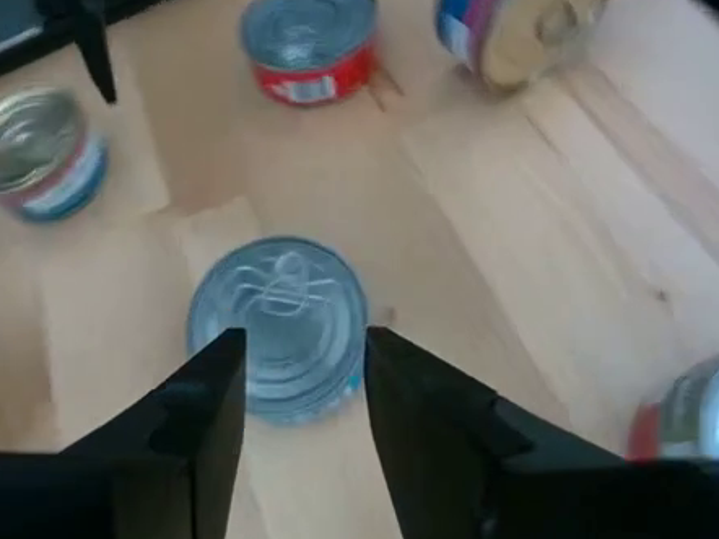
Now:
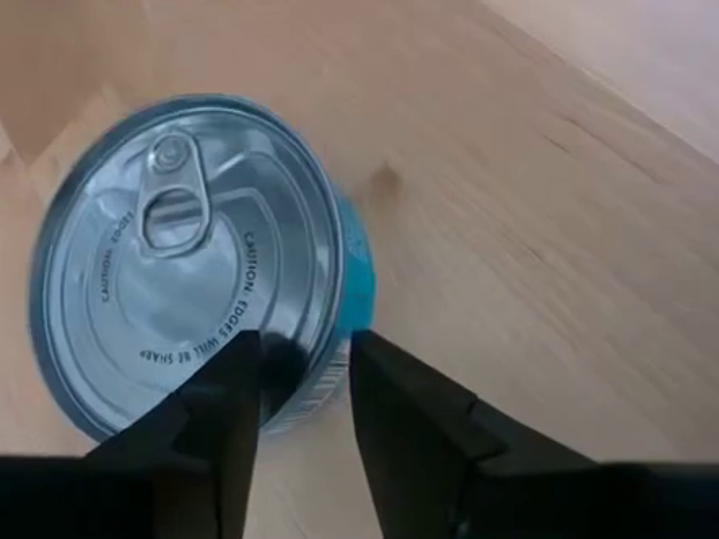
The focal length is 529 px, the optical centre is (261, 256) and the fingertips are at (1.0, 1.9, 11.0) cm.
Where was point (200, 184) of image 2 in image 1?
[304, 285]
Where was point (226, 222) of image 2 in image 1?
[314, 309]
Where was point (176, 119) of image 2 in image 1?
[297, 248]
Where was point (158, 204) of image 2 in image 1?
[276, 287]
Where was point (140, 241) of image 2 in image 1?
[262, 302]
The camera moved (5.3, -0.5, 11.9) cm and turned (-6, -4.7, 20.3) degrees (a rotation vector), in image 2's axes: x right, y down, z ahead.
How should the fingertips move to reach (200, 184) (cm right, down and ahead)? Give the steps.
Match in image 1: (304, 285)
Lens distortion: small
Without the rotation = (304, 285) rotated by (6, 4.7, -20.3) degrees = (345, 206)
Disparity in x = 345 - 200 = 145 px
Pixels from centre = 345 - 261 = 84 px
Depth = (focal length * move right - pixels from centre * move ahead) / disparity = (529 * 5.3 - 84 * 11.9) / 145 = (2803.7 - 999.6) / 145 = 1804.1 / 145 = 12.4 cm
Right of the camera = (x - centre x) * depth / focal length = (200 - 261) * 12.4 / 529 = -1.4 cm
Down from the camera = (y - centre y) * depth / focal length = (184 - 256) * 12.4 / 529 = -1.7 cm
Offset = (right, down, depth) - fingertips = (-1.4, -1.7, 12.4) - (1.0, 1.9, 11.0) = (-2.4, -3.6, 1.4) cm
Between the fingers? no
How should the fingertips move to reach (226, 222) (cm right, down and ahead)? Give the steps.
Match in image 1: (314, 309)
Lens distortion: small
Without the rotation = (314, 309) rotated by (6, 4.7, -20.3) degrees = (363, 225)
Disparity in x = 363 - 226 = 137 px
Pixels from centre = 363 - 261 = 102 px
Depth = (focal length * move right - pixels from centre * move ahead) / disparity = (529 * 5.3 - 102 * 11.9) / 137 = (2803.7 - 1213.8) / 137 = 1589.9 / 137 = 11.6 cm
Right of the camera = (x - centre x) * depth / focal length = (226 - 261) * 11.6 / 529 = -0.8 cm
Down from the camera = (y - centre y) * depth / focal length = (222 - 256) * 11.6 / 529 = -0.7 cm
Offset = (right, down, depth) - fingertips = (-0.8, -0.7, 11.6) - (1.0, 1.9, 11.0) = (-1.8, -2.6, 0.6) cm
Between the fingers? no
